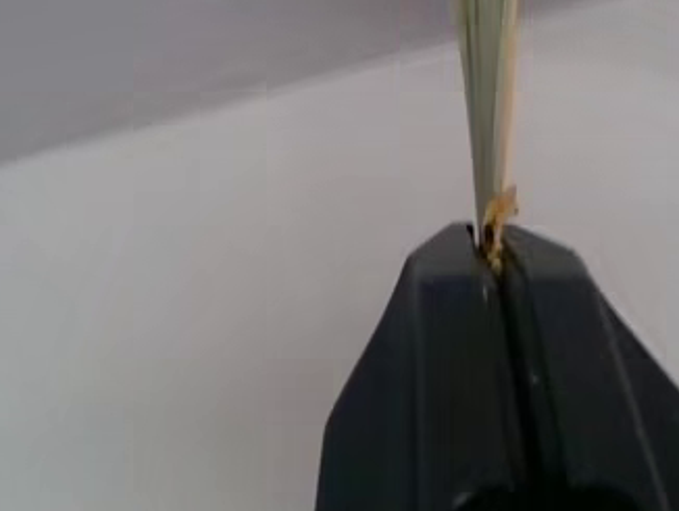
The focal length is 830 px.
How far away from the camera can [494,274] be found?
0.082 meters

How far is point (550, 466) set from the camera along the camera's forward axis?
62 millimetres

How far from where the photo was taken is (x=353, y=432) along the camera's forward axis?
6.8cm

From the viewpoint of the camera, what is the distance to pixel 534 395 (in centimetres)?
6.7

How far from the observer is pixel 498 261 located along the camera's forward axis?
8.4cm

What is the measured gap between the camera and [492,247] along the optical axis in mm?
87

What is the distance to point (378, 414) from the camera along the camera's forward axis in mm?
68

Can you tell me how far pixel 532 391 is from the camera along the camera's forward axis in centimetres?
6.8

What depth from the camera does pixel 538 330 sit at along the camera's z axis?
2.80 inches
